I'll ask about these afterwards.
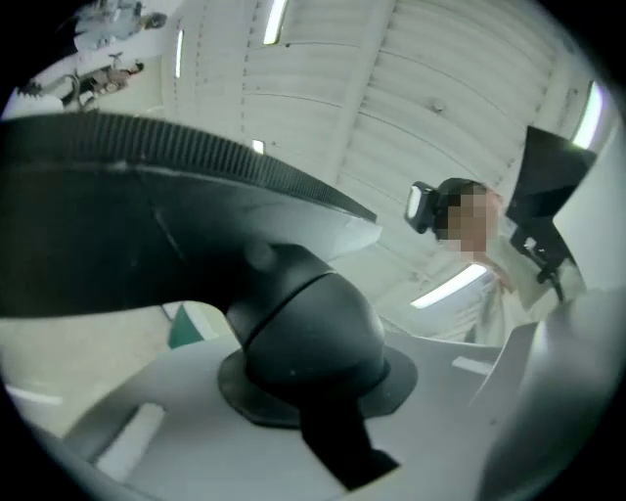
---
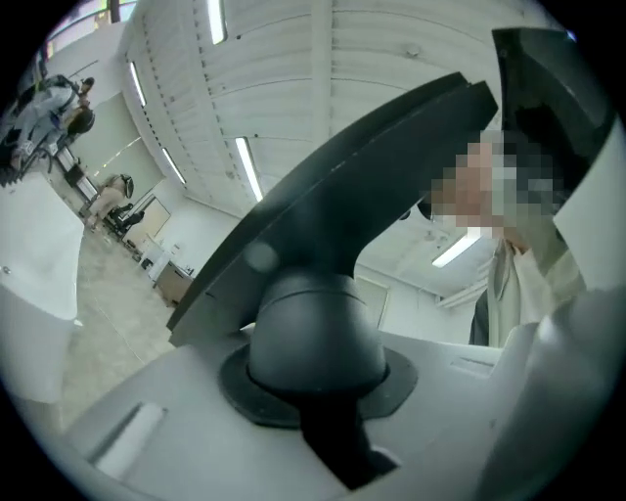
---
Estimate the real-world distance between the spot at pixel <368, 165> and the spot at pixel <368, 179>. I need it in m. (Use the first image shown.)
about 0.17m
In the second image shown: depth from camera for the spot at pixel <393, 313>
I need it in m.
about 2.68m
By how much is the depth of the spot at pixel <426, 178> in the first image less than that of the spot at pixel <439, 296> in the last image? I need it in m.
1.50m
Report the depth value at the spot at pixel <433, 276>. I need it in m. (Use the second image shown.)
about 2.43m
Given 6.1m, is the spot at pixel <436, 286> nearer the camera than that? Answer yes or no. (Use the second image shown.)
yes
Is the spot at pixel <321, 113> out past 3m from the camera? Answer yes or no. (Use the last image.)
no
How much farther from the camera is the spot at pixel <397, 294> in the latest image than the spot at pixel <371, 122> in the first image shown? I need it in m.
1.67m
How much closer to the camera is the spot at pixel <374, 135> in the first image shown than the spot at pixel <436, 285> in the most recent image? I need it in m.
1.26m
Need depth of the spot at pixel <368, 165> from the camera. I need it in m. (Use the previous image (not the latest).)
about 1.53m
